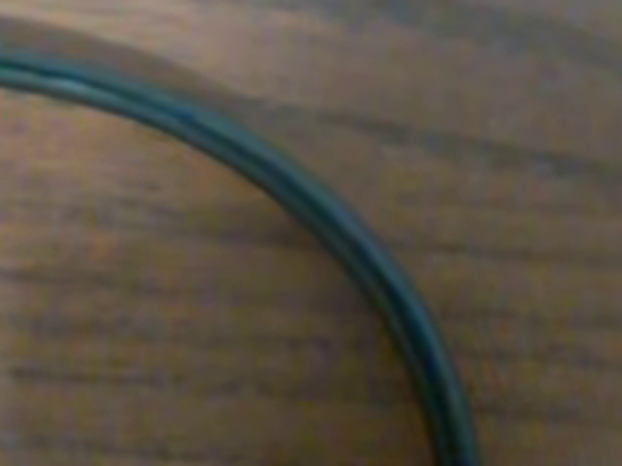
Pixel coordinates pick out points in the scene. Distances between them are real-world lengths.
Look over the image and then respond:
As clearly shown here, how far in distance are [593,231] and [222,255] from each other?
0.133ft

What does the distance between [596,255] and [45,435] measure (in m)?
0.062

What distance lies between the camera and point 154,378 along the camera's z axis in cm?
10.4

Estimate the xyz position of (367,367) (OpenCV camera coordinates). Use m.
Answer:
(0.006, 0.014, 0.103)

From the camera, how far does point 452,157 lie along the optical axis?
10.6 centimetres

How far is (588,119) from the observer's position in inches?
4.15

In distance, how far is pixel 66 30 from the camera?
0.111 meters

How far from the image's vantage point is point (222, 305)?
10.5 centimetres

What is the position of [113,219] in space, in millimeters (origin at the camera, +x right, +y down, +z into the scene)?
(-21, -1, 107)

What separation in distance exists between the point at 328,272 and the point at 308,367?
10 mm

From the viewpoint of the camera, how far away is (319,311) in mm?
104

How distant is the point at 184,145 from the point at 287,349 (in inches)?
1.00

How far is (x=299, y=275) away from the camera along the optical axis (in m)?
0.105

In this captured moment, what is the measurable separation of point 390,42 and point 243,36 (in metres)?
0.017

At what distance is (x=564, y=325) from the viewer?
0.334 feet

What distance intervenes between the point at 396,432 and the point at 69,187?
0.045 metres

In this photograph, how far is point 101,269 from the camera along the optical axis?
106 millimetres

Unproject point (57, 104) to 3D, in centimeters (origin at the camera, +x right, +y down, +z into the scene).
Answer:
(-2.8, -1.4, 11.0)
